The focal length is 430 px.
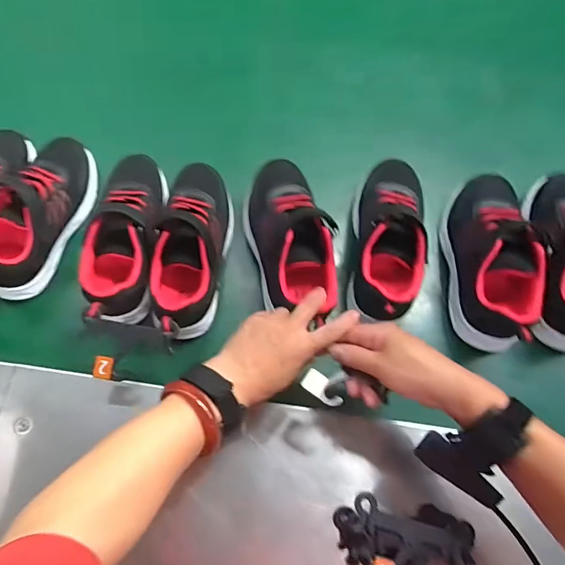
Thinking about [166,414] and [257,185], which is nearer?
[166,414]

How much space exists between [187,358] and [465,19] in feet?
3.09

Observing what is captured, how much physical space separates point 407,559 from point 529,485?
12.7 centimetres

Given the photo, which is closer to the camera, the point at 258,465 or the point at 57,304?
the point at 258,465

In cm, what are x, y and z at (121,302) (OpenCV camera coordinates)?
(-19.1, 2.4, 48.8)

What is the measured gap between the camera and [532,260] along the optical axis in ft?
1.70

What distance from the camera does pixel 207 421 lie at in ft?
1.15

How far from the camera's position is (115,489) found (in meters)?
0.30

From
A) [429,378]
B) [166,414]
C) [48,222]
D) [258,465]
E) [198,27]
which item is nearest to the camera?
[166,414]

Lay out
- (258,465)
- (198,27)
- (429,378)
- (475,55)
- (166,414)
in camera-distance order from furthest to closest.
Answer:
(475,55)
(198,27)
(258,465)
(429,378)
(166,414)

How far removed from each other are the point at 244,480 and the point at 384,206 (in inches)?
13.90

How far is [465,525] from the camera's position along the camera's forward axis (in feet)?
1.38

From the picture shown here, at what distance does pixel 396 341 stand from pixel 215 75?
0.65 m

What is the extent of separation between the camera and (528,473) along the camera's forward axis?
14.46 inches

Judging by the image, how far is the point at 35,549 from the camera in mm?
241

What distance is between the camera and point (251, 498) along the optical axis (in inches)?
17.46

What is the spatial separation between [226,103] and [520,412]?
0.70 m

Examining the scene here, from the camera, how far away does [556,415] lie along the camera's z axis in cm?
58.7

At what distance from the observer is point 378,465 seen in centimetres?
48.5

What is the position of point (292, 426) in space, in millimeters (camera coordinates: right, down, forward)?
(8, 162, 487)

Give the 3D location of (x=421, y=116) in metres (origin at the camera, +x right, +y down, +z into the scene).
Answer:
(0.298, -0.363, 0.989)

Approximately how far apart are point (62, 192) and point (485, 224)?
1.720 ft
